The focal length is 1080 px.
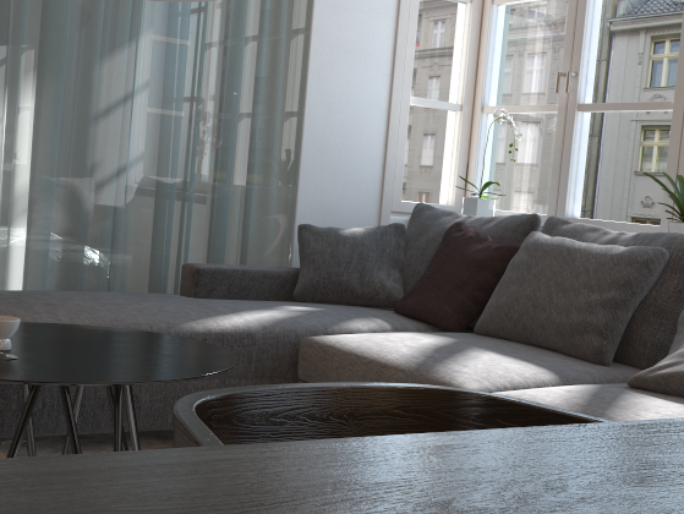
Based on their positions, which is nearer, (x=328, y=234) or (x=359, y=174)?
(x=328, y=234)

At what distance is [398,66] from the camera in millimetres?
5130

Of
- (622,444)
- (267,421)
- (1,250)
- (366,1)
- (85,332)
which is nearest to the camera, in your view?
(622,444)

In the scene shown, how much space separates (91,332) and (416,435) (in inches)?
79.4

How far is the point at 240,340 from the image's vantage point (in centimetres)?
359

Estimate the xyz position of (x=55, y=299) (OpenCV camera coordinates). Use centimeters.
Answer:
(-98, 15, 380)

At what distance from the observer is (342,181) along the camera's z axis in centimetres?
505

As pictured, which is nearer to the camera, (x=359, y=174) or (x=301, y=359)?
(x=301, y=359)

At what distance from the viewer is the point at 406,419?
131cm

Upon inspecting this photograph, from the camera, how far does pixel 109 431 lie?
339 cm

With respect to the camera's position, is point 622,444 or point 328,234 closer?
point 622,444

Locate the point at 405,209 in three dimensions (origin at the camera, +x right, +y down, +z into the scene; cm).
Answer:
(31, -23, 524)

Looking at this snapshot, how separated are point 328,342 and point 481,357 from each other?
0.56 m

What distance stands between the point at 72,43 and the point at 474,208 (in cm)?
186

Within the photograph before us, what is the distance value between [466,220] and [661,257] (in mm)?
1164

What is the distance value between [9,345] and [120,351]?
0.25m

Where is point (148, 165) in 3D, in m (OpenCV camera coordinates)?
(-0.80, -0.38, 4.57)

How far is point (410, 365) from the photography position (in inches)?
125

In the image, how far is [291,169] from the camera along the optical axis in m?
4.91

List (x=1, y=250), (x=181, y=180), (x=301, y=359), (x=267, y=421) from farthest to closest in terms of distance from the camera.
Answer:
(x=181, y=180) > (x=1, y=250) > (x=301, y=359) > (x=267, y=421)

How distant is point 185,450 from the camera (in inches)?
34.7

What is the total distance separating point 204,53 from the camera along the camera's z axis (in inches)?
183

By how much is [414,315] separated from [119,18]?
66.5 inches
